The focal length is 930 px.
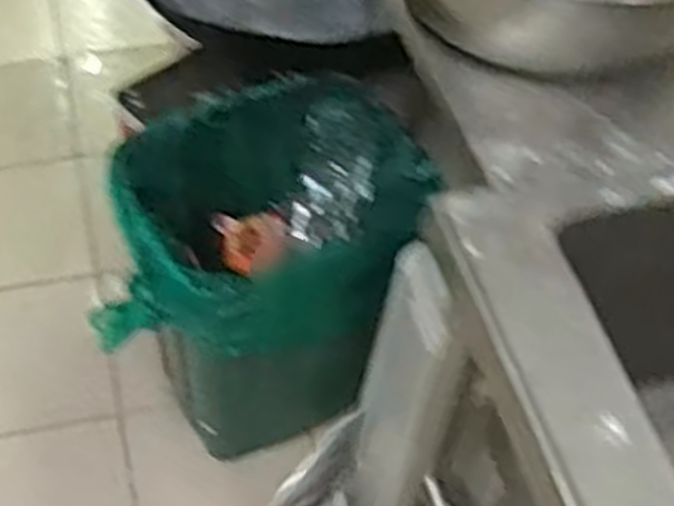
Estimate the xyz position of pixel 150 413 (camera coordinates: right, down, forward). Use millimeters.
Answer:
(-302, 261, 1463)

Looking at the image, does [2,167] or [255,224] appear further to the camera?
[2,167]

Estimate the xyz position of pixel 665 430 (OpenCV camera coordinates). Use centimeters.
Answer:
(31.2, 17.3, 89.9)

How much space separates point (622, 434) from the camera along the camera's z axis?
57.6 cm

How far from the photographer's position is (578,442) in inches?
22.45

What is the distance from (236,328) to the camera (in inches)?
47.33

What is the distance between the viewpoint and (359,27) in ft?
4.380

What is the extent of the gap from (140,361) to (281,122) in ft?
1.466

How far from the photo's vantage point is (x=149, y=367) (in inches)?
57.91

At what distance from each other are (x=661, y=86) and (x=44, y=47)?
1651mm

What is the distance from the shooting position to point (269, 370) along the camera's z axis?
1423 mm

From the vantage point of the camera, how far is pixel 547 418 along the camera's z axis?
0.578m

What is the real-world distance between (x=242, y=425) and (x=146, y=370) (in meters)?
0.181

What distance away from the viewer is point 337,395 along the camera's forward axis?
1438mm

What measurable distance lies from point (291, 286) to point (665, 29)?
1.924 ft

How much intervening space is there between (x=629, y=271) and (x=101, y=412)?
0.939m

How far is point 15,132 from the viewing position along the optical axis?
180.9 cm

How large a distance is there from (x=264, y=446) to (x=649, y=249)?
698 mm

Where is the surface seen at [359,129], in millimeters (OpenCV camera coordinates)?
(26, -157, 1274)
